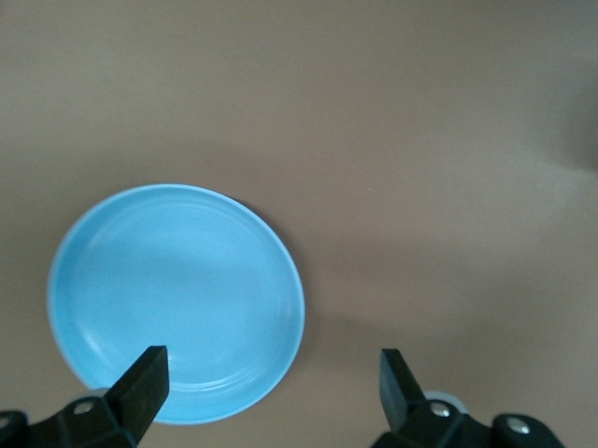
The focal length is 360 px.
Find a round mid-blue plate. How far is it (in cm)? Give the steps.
Position in the image: (169, 265)
Opposite edges: (61, 245), (294, 358)
Apparent span = √((294 - 61)² + (358 - 245)²) = 259 px
Real span ≈ 20.4 cm
Distance from the camera = focal length · real span / apparent span = 360 · 20.4 / 259 = 28.4 cm
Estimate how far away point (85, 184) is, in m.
0.290
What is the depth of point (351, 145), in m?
0.283
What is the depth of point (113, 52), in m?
0.273
